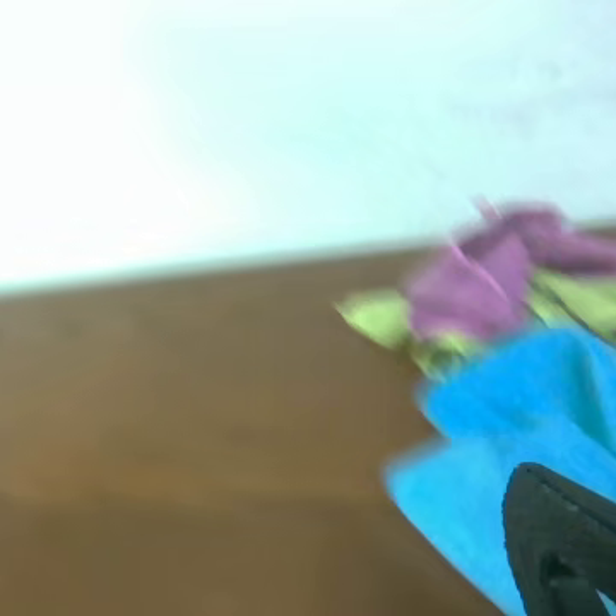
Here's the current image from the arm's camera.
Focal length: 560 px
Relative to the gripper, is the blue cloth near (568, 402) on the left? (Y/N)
N
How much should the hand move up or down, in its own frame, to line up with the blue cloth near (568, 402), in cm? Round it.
down 10 cm
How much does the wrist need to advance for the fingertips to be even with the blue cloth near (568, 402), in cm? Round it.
18 cm
